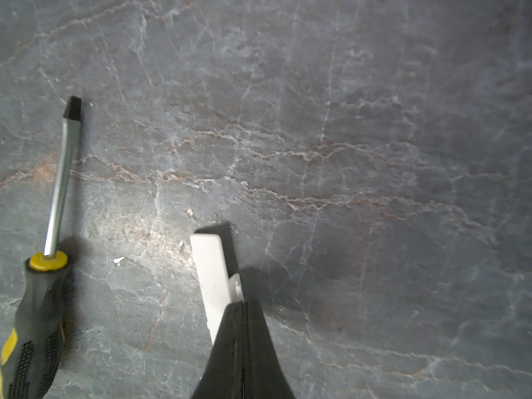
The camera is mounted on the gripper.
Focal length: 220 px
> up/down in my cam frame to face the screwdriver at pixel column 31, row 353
down
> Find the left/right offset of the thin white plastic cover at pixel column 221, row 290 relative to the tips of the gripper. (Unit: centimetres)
1.0 to the left
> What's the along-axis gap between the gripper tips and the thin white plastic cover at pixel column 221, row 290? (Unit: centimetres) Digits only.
0.9
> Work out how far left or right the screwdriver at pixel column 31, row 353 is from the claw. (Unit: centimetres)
10.4 to the left
